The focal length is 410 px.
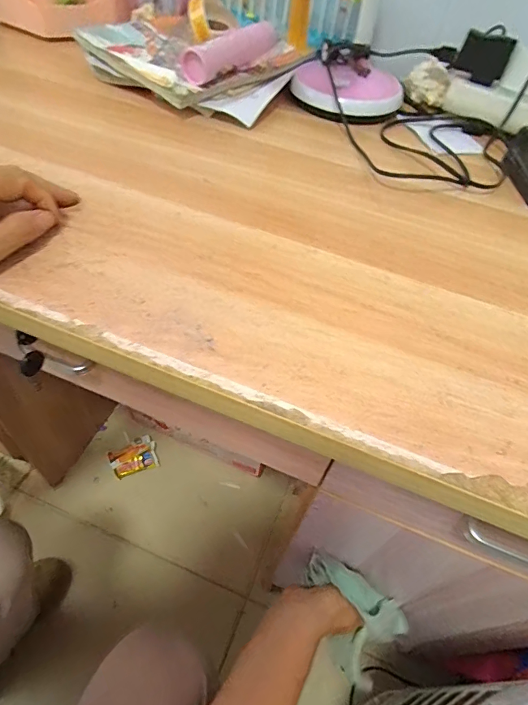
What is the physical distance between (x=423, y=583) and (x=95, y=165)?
533 millimetres

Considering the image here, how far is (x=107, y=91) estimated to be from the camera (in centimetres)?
49.8

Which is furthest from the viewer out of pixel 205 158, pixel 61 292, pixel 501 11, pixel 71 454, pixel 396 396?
pixel 71 454

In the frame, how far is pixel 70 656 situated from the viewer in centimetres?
74.5

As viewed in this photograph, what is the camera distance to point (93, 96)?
0.494 m

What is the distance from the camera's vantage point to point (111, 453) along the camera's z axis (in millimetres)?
940

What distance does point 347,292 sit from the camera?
31.2cm

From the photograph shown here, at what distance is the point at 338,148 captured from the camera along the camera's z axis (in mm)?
459

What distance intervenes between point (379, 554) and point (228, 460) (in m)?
0.558

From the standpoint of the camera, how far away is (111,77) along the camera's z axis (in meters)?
0.495

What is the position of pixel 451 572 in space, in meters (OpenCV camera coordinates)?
(0.174, 0.204, 0.385)

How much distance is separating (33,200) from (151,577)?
760 millimetres

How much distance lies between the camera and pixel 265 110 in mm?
482

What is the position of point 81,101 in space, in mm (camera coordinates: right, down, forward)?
(-212, -291, 480)

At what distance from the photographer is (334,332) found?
28.2 cm

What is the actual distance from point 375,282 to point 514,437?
0.474 ft

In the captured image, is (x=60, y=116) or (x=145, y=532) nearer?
(x=60, y=116)

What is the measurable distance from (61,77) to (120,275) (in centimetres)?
39.8

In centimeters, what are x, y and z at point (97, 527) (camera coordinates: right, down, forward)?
(-34.3, 36.0, 85.3)

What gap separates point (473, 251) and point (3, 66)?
1.961 ft

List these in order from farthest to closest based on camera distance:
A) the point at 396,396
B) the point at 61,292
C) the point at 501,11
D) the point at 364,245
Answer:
the point at 501,11 → the point at 364,245 → the point at 61,292 → the point at 396,396

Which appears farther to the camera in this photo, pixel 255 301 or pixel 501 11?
pixel 501 11

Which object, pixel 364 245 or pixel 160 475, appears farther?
pixel 160 475
